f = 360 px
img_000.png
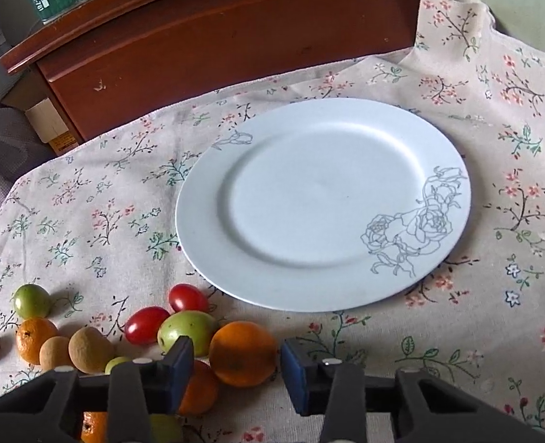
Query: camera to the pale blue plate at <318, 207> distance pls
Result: 23.7 cm
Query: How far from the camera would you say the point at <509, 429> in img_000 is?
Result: 5.3 cm
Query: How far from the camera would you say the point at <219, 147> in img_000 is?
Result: 29.5 cm
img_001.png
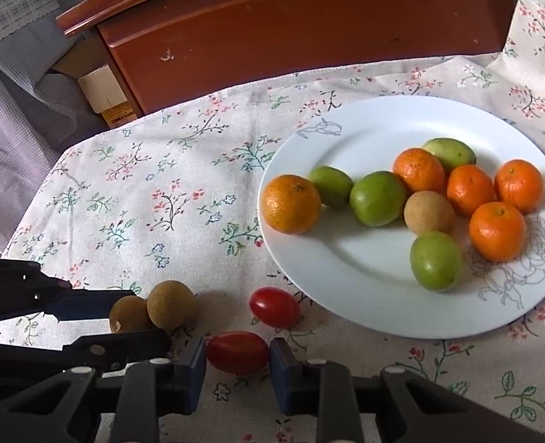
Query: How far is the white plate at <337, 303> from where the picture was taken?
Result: 16.8 cm
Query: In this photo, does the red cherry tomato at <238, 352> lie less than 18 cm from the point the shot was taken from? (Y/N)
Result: Y
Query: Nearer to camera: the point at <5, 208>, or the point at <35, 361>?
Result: the point at <35, 361>
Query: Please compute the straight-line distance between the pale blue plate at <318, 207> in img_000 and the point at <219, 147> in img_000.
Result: 10.7 cm
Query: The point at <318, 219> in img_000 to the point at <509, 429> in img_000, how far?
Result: 18.3 cm
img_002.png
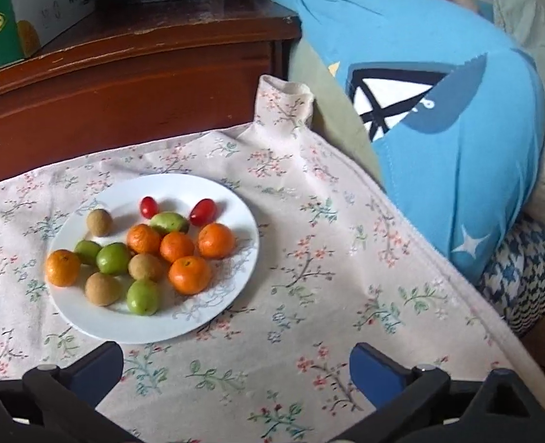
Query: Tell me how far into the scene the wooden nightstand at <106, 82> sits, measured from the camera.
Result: 36.6 cm
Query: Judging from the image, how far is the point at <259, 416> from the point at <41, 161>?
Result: 41.4 cm
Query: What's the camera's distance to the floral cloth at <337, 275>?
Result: 31.6 cm
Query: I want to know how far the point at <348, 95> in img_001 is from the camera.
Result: 29.9 cm
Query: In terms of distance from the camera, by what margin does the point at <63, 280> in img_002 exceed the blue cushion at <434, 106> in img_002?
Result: 7.3 cm
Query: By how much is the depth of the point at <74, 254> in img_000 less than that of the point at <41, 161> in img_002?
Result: 13.2 cm
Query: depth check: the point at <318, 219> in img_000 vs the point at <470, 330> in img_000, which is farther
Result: the point at <318, 219> in img_000
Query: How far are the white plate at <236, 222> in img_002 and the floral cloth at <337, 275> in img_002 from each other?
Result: 10.8 cm
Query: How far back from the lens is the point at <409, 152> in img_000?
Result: 24.9 cm
